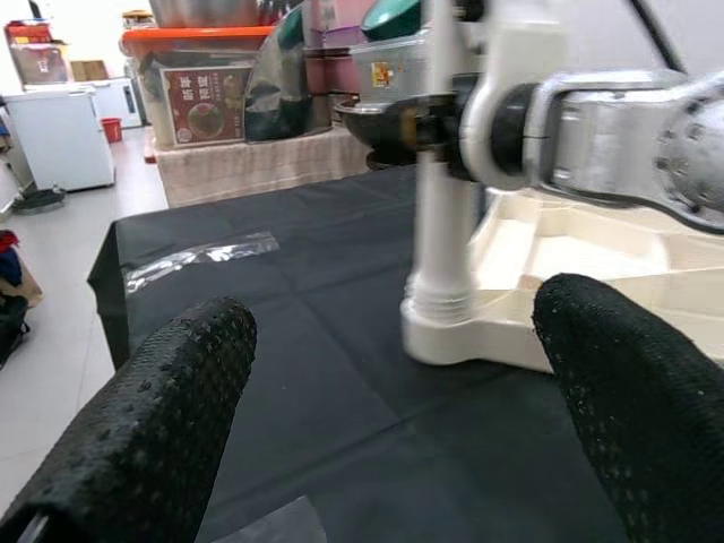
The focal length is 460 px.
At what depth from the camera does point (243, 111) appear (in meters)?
1.184

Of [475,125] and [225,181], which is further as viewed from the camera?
[225,181]

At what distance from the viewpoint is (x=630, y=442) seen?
0.070 m

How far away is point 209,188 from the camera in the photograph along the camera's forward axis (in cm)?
120.5

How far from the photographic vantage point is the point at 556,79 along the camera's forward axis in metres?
0.200

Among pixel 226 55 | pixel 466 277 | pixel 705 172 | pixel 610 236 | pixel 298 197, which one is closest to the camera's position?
pixel 705 172

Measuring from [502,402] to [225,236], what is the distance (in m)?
0.399

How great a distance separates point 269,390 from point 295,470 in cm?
7.1

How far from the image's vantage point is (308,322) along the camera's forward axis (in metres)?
0.386

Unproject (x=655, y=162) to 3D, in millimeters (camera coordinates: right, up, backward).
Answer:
(106, 38, -170)

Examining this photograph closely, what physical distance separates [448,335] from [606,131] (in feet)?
0.569

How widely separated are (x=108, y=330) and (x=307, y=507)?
653 millimetres

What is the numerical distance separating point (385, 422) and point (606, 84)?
0.213m

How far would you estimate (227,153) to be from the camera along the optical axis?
1.188 meters

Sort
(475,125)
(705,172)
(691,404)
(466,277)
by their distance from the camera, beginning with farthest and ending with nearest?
(466,277), (475,125), (705,172), (691,404)

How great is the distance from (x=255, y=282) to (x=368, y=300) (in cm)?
12.1

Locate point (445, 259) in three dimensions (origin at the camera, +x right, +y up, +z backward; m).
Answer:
(0.052, 0.005, -0.304)

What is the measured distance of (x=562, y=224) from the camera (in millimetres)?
493

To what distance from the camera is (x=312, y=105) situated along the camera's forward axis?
4.452ft

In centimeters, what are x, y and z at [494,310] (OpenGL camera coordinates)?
(9.0, -3.1, -32.2)

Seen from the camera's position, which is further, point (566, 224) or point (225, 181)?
point (225, 181)

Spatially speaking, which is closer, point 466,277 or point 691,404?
point 691,404

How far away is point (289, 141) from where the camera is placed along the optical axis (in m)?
1.230
